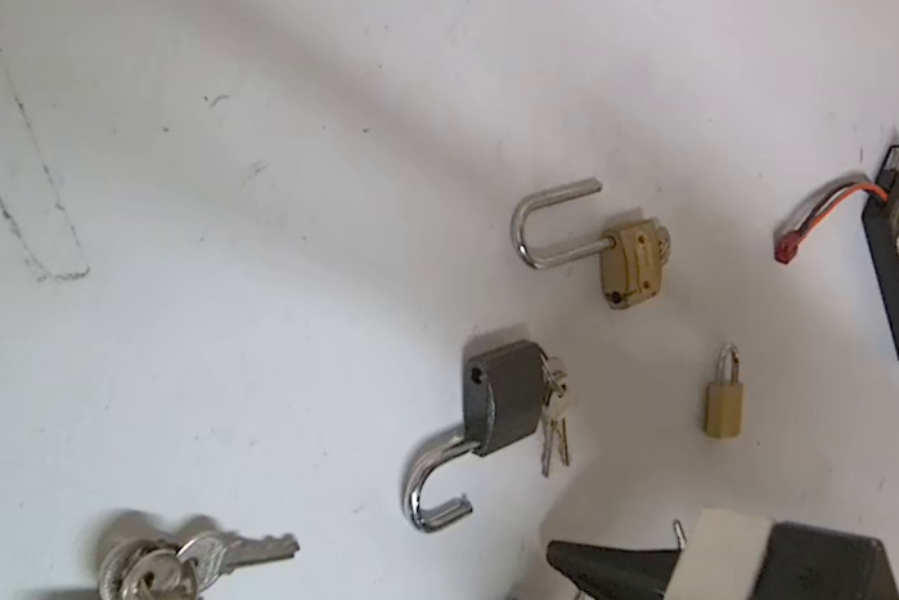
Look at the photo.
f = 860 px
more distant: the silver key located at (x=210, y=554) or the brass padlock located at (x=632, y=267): The brass padlock.
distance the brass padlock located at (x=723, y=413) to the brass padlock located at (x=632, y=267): 4.5 inches.
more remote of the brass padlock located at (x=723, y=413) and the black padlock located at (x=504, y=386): The brass padlock.
